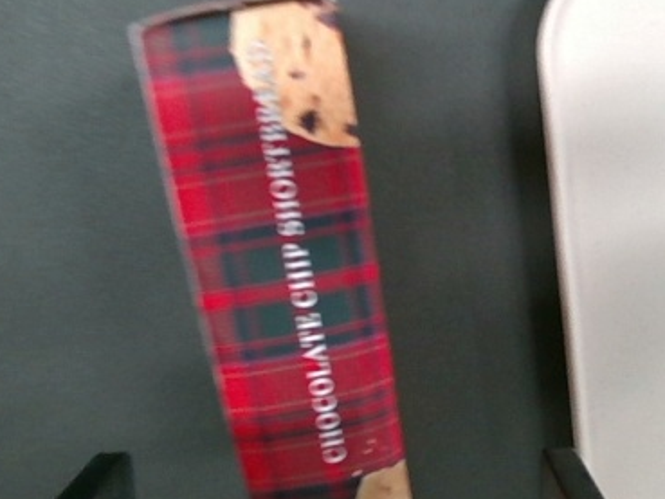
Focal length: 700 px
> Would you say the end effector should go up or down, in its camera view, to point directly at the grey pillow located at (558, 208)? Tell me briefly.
This image doesn't seem to have a grey pillow in it.
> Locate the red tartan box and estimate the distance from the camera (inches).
(289, 328), 5.9 inches
